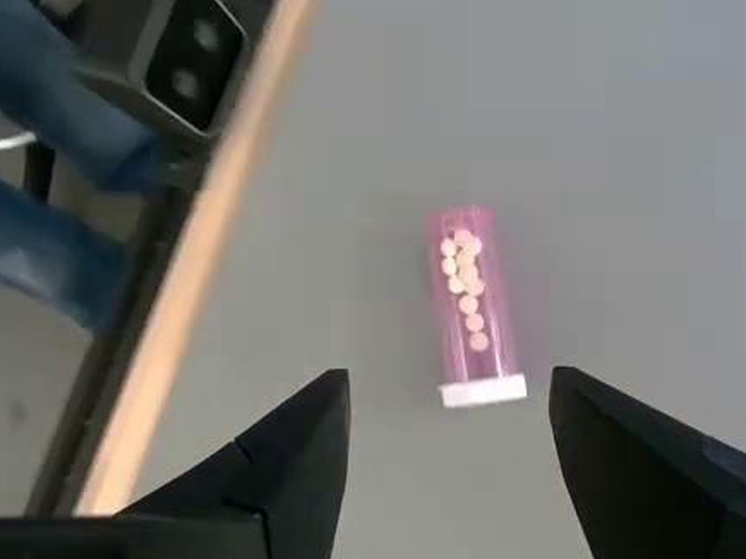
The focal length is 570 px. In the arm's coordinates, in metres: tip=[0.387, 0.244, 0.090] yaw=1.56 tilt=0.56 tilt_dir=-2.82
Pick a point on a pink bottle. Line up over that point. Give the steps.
Pink bottle: pixel (484, 378)
Spot straight below the gripper: (489, 399)
Error right in the picture ≈ -0.002 m
Error up in the picture ≈ 0.007 m
Picture right, in the arm's axes = (cos(yaw), sin(yaw)) = (cos(1.56), sin(1.56)) = (0.011, 1.000)
Picture up, in the arm's axes = (-sin(yaw), cos(yaw)) = (-1.000, 0.011)
Move = error right · picture right + error up · picture up = -0.002 · (0.011, 1.000) + 0.007 · (-1.000, 0.011) = (-0.007, -0.002) m
Goal = tip + move = (0.387, 0.244) + (-0.007, -0.002) = (0.380, 0.242) m
Distance to move = √((-0.007)² + (-0.002)²) = 0.007 m
Lined up to begin with (within 0.02 m)? 0.007 < 0.02, so yes
